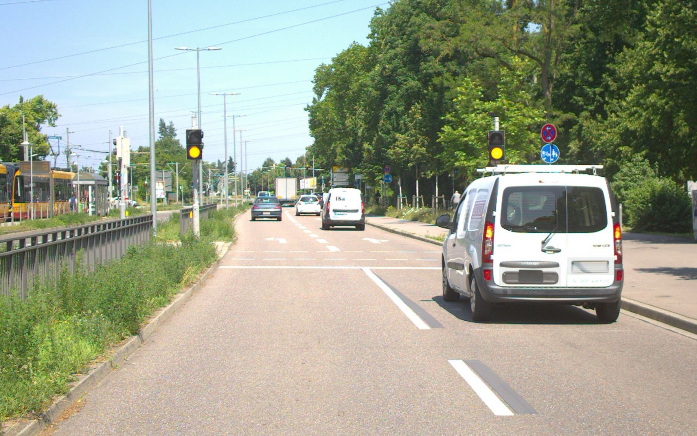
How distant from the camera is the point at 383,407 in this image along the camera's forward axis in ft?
31.5

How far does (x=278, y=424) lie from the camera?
889cm

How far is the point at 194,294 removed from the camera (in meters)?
18.8

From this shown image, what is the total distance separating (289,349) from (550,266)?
3.65 meters

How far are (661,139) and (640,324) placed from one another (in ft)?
131

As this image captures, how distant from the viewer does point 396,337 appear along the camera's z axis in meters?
14.4

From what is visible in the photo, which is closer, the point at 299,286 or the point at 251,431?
the point at 251,431

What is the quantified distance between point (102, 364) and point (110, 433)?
2.51 meters

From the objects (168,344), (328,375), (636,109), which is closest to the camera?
(328,375)

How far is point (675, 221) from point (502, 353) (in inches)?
1245

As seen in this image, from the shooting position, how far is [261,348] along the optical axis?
13.3 metres

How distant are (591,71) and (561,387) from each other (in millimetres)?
54650

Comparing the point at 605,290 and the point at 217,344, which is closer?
the point at 217,344

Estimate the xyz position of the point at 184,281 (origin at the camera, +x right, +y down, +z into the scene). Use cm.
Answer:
(-238, 91, 1944)

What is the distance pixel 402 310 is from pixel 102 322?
4933 mm

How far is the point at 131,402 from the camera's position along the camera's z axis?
9.81 m

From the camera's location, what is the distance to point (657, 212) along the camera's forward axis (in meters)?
43.4

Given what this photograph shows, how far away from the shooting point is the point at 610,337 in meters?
14.7

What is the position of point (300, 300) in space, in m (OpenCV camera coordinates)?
(-0.69, 1.17, 19.26)

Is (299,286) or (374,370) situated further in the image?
(299,286)

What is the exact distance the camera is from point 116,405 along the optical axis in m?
9.65

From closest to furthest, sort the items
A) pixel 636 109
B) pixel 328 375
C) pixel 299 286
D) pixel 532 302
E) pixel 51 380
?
pixel 51 380
pixel 328 375
pixel 532 302
pixel 299 286
pixel 636 109

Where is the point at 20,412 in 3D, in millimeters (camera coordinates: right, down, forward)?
(-1999, 1176, 8195)
